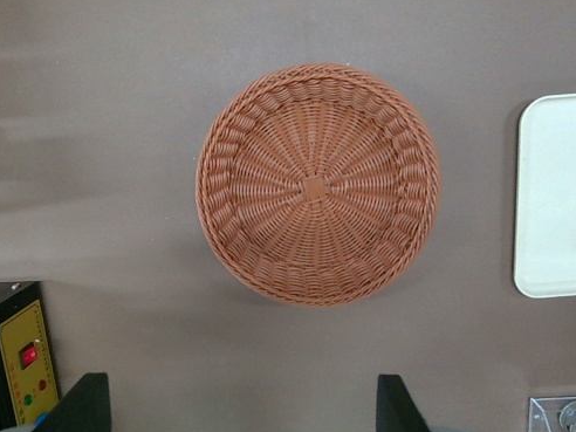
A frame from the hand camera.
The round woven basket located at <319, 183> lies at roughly 0.59 meters from the camera.
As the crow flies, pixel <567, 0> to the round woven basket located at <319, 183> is 0.37 meters.
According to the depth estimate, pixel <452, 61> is 0.57 meters from the camera.
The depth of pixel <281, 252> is 0.61 meters.
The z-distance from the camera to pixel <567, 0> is 0.56 meters.
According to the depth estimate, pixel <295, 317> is 0.64 meters from the camera.
